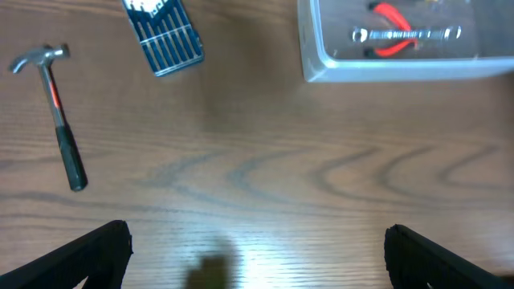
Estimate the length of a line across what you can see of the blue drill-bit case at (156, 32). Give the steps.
Actual size: about 7.0 cm
Edges: (139, 41), (188, 19)
Size in pixels = sqrt((188 - 139)^2 + (41 - 19)^2) = 54 px
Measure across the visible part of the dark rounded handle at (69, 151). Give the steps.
Actual size: about 8.1 cm
Edges: (62, 126), (80, 190)
Size in pixels = sqrt((80 - 62)^2 + (190 - 126)^2) = 66 px
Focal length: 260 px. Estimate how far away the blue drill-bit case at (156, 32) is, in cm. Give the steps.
Depth = focal length * actual size / size in pixels = 260 * 7.0 / 54 = 33.7 cm
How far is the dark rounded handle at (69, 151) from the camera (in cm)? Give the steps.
Depth = focal length * actual size / size in pixels = 260 * 8.1 / 66 = 31.9 cm
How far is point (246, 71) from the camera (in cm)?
35.8
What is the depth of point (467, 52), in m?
0.402
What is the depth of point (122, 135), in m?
0.332
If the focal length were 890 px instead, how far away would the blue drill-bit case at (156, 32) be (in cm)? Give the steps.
Depth = focal length * actual size / size in pixels = 890 * 7.0 / 54 = 115.4 cm
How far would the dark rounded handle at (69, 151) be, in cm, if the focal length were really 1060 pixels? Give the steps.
Depth = focal length * actual size / size in pixels = 1060 * 8.1 / 66 = 130.1 cm
